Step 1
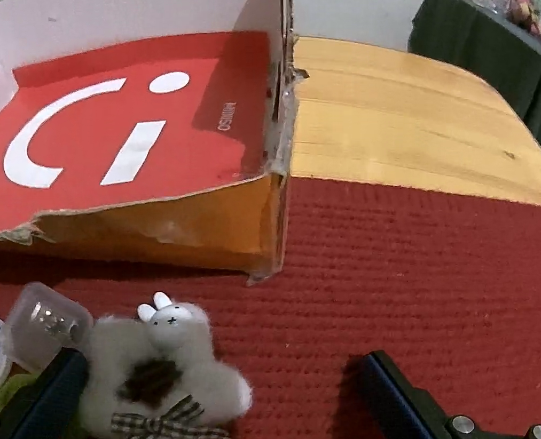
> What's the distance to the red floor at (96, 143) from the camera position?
About 18.8 cm
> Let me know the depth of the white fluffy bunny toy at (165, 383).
About 9.3 cm
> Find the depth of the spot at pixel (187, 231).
About 9.8 cm
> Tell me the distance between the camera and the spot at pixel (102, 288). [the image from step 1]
About 12.5 cm
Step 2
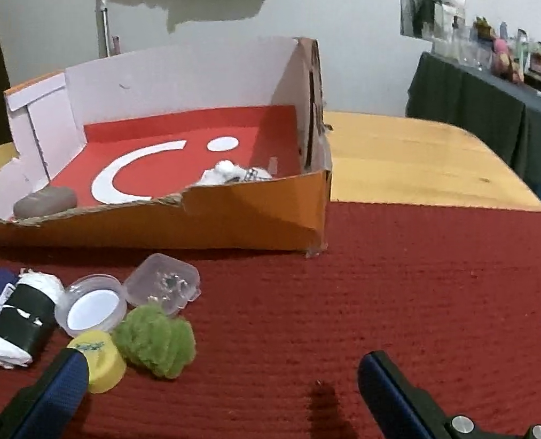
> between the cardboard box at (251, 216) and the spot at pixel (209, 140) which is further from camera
The spot at pixel (209, 140)
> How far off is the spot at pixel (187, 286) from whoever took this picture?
About 16.2 cm
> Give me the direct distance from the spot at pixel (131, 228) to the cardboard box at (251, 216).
About 6.8 cm
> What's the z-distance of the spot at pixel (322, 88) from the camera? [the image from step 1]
About 25.0 cm
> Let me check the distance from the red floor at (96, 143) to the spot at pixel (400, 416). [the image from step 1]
About 21.5 cm
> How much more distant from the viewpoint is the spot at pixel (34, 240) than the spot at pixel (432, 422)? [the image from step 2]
About 12.5 cm
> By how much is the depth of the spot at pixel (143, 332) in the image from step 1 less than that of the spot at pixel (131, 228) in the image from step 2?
7.4 cm
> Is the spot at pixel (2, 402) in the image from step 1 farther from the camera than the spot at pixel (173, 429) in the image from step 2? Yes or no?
No
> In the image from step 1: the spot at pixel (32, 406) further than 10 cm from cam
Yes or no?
No
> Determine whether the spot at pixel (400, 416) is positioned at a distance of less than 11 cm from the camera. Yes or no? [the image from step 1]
Yes
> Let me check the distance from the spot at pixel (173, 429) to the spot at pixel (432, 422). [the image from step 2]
About 9.9 cm
